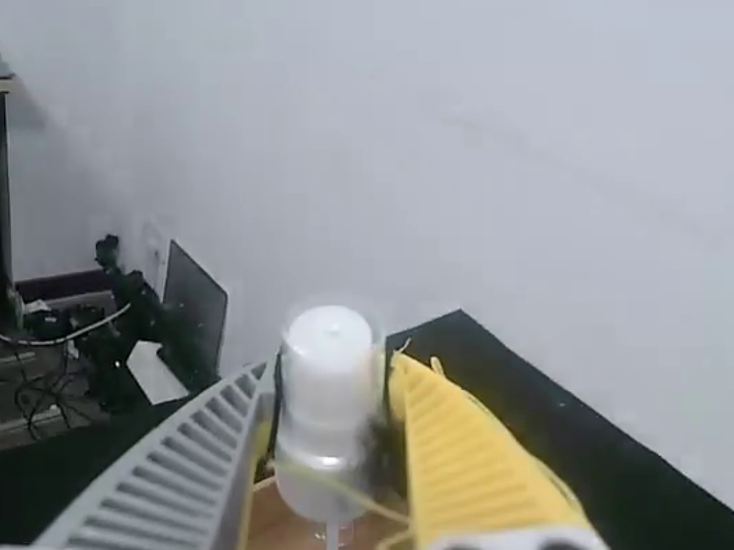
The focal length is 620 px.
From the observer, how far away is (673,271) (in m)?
0.539

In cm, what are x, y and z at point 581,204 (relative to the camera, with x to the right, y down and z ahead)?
(20.5, -6.7, 58.7)

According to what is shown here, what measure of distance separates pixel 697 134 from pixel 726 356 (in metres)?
0.187

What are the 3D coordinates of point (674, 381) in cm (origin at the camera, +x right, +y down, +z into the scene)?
(27.6, 9.5, 55.7)

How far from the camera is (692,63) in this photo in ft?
1.618

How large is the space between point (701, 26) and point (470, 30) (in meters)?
0.226

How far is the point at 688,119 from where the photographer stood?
1.652ft

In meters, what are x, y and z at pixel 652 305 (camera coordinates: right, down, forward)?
(0.258, 0.028, 0.558)

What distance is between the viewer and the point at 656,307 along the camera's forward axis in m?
0.555

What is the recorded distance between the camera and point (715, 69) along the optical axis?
1.581 feet

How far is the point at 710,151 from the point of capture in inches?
19.56

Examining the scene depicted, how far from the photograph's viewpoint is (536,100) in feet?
1.963

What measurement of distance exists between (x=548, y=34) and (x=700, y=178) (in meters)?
0.192

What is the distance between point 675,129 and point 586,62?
10.1cm

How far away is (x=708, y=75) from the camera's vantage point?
0.486m

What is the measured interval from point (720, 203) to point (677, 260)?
0.060 metres

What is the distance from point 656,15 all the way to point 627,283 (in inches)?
9.13

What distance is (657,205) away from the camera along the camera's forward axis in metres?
0.537
